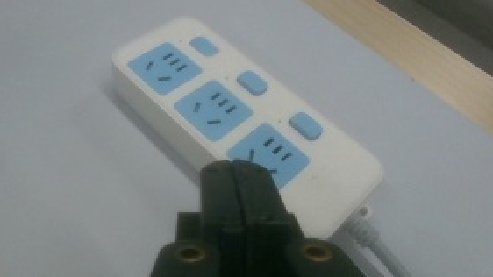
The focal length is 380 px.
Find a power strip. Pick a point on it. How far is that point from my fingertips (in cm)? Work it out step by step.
Where the fingertips would meet: at (227, 188), depth: about 11.2 cm
Power strip: at (221, 111), depth: about 22.0 cm
Forward = object depth - fingertip depth = 22.0 - 11.2 = 10.8 cm
Right of the fingertips: about 0.5 cm
Down from the fingertips: about -3.8 cm
Straight-line distance = sqrt(forward^2 + right^2 + down^2) = sqrt(10.8^2 + 0.5^2 + (-3.8)^2) = 11.5 cm
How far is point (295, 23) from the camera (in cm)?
31.6
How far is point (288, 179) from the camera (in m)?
0.200
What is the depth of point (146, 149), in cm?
23.6
